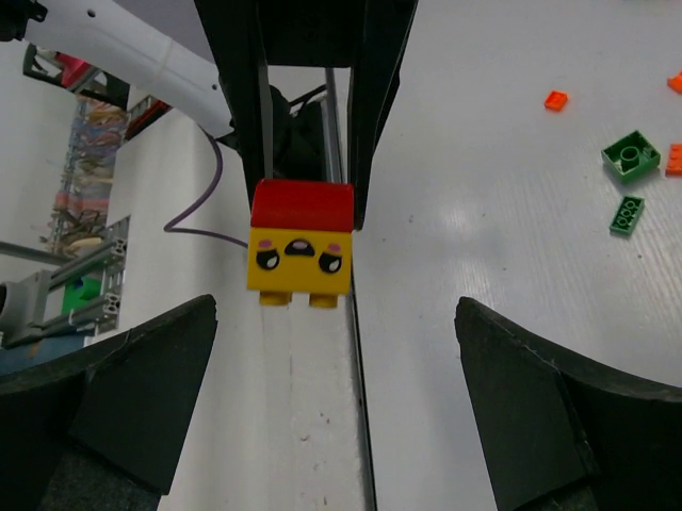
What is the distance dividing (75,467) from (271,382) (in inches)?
19.02

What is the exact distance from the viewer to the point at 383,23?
13.1 cm

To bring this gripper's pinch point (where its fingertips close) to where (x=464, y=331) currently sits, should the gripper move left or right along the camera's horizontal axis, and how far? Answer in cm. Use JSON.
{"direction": "right", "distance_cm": 4.3}

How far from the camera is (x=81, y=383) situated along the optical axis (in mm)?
77

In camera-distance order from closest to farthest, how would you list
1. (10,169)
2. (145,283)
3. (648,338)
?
(648,338) < (145,283) < (10,169)

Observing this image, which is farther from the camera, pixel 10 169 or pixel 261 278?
pixel 10 169

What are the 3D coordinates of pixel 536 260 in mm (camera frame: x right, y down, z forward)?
(177, 6, 393)

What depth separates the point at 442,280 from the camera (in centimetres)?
44.0

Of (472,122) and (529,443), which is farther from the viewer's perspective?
(472,122)

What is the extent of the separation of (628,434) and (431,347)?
0.381m

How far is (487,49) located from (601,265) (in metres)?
0.289

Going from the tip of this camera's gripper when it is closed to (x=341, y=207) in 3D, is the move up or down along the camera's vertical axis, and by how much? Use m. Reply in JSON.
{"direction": "up", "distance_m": 0.033}

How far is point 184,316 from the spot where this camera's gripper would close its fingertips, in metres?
0.050

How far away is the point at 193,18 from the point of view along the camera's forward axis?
0.697m

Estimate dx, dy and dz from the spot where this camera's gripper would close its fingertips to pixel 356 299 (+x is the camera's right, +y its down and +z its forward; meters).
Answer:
(0.014, 0.036, 0.346)

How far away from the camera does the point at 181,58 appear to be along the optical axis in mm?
417

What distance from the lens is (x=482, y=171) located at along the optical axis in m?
0.451

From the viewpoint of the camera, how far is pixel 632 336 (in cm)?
33.5

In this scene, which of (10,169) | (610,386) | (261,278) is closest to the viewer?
(610,386)

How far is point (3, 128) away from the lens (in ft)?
6.337

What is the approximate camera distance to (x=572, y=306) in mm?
365

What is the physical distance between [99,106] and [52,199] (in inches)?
21.86

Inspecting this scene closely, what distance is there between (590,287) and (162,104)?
88.5cm

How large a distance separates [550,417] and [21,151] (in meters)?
2.535

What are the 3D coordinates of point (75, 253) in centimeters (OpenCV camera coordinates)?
(-122.3, 0.2, 184.9)

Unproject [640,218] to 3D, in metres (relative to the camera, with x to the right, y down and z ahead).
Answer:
(0.250, -0.030, 0.355)

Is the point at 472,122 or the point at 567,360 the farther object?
the point at 472,122
